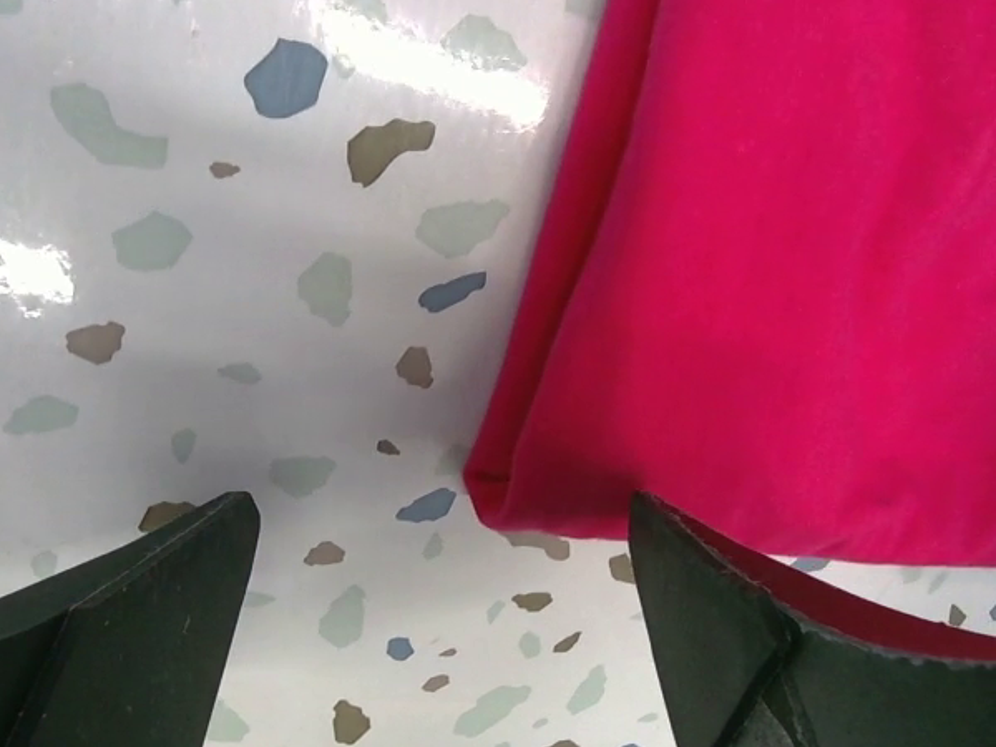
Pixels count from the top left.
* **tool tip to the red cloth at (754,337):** 3in
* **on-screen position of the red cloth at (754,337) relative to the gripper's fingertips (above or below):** above
